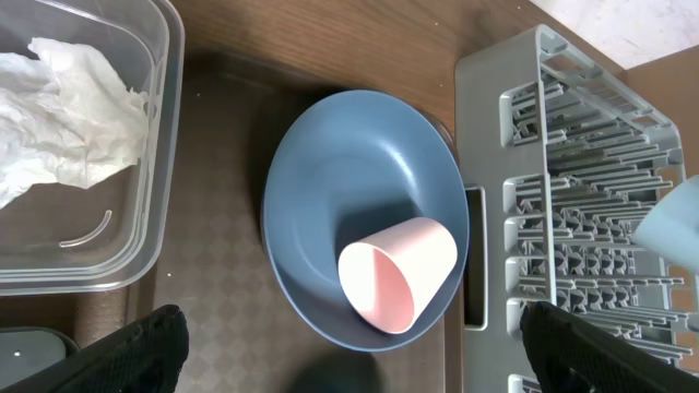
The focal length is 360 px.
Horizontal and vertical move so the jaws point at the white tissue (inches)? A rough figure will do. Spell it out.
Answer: Left by five inches / up by one inch.
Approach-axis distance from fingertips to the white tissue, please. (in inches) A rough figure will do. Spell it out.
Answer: Four inches.
